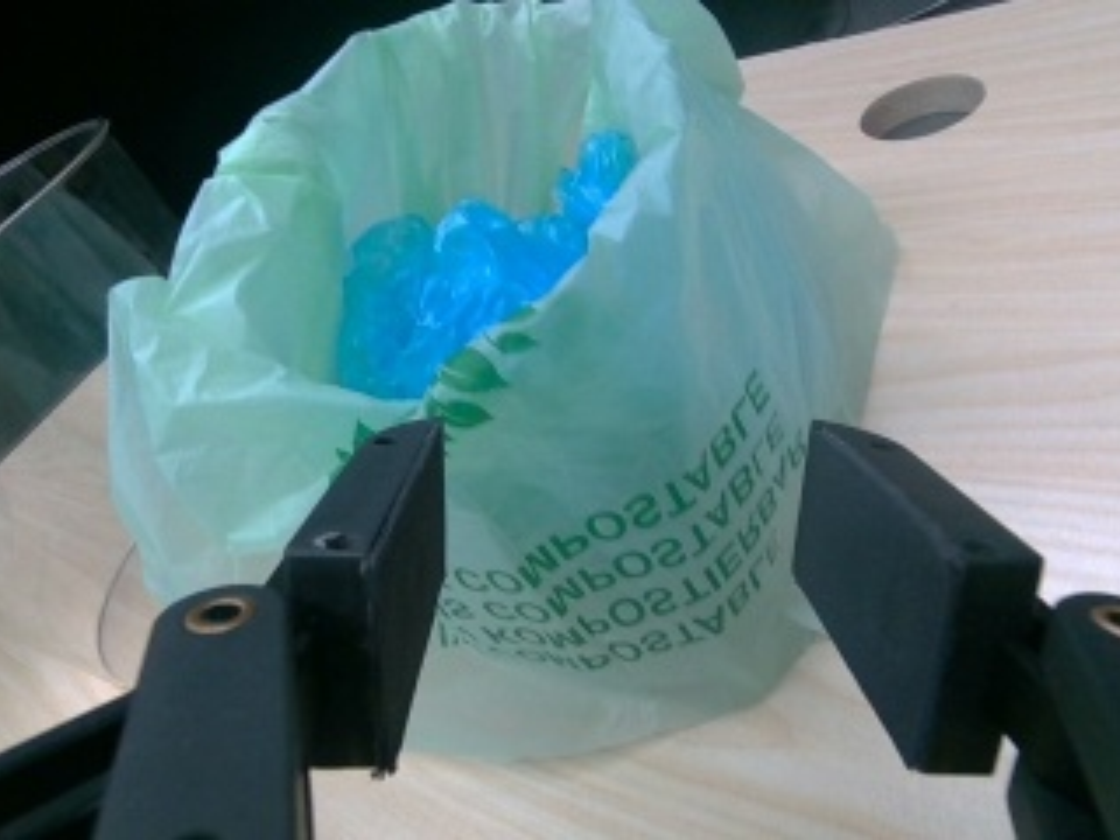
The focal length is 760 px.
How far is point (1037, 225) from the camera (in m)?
0.252
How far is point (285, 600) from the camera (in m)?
0.066
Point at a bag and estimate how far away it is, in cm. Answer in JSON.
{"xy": [631, 316], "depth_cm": 12.8}
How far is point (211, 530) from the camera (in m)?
0.157
